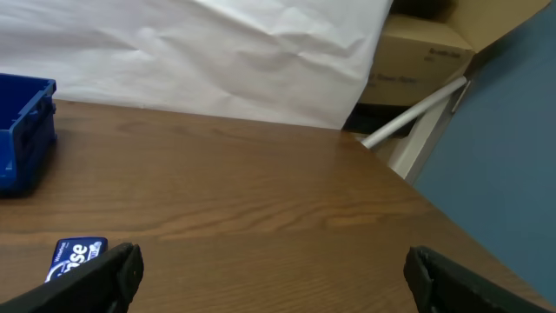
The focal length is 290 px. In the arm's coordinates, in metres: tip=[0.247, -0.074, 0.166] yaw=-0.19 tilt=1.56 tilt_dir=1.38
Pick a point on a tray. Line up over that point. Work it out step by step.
Tray: at (22, 130)
Spot straight below the gripper: below the picture
Offset right in the picture ≈ -0.248 m
Offset up in the picture ≈ 0.193 m
Picture right, in the arm's axes = (cos(yaw), sin(yaw)) = (cos(-0.19), sin(-0.19)) = (0.982, -0.189)
Picture up, in the arm's axes = (-sin(yaw), cos(yaw)) = (0.189, 0.982)
Move = offset right × picture right + offset up × picture up = -0.248 × (0.982, -0.189) + 0.193 × (0.189, 0.982) = (-0.207, 0.236) m
New position = tip + move = (0.247, -0.074) + (-0.207, 0.236) = (0.040, 0.162) m
Distance to move = √((-0.207)² + 0.236²) = 0.314 m
Lined up before moving (within 0.02 m)? 0.314 ≥ 0.02, so no
